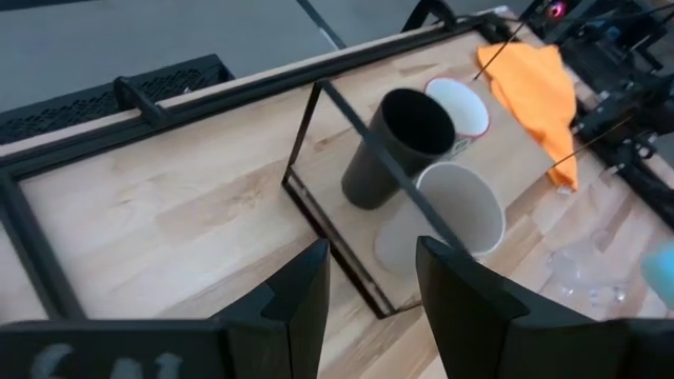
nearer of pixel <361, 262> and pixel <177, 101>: Pixel <361, 262>.
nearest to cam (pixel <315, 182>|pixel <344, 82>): Pixel <315, 182>.
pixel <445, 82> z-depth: 0.385 m.
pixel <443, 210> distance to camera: 0.339 m.
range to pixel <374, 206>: 0.393 m.
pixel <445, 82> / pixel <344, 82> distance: 0.208 m.
